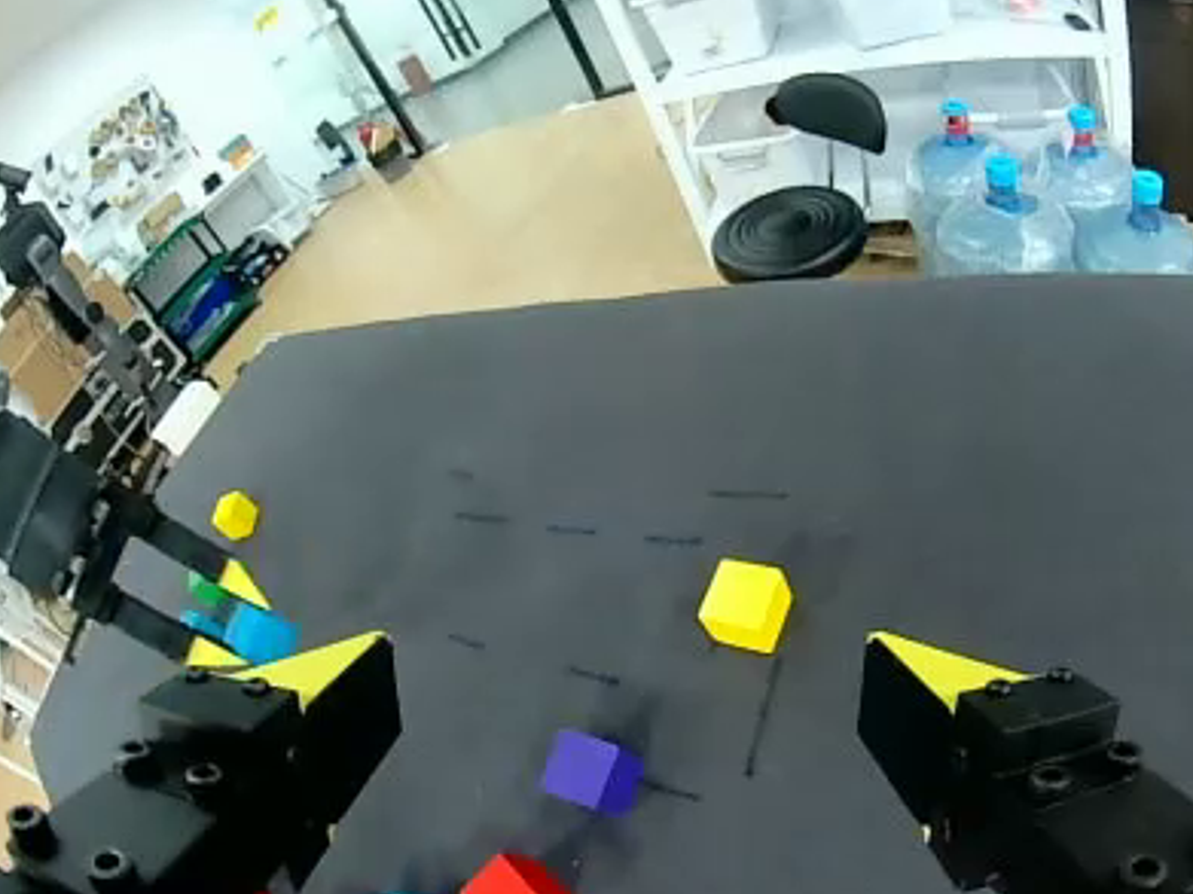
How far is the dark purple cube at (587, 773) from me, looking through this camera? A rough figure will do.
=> 24 centimeters
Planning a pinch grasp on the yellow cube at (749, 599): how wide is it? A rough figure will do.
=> 4 centimeters
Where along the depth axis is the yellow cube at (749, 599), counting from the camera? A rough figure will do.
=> 27 centimeters
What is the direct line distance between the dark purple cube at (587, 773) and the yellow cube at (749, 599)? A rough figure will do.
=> 10 centimeters
